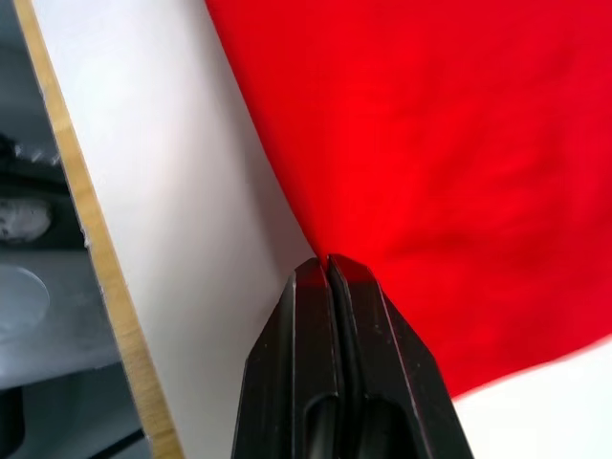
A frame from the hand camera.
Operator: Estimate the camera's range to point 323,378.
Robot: About 0.058 m.
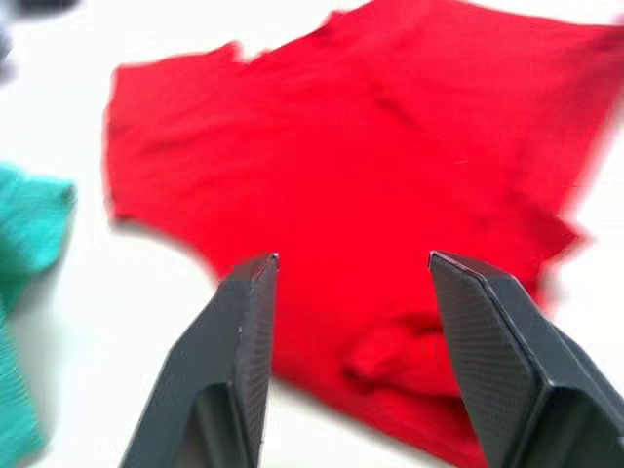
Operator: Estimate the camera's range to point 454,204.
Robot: About 0.228 m.
